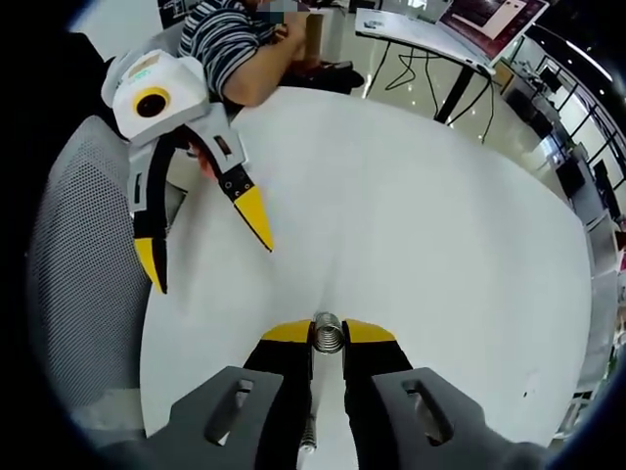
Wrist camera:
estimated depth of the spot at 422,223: 22.6 cm
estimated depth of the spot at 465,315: 18.5 cm
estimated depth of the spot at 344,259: 20.5 cm
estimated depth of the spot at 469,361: 16.2 cm
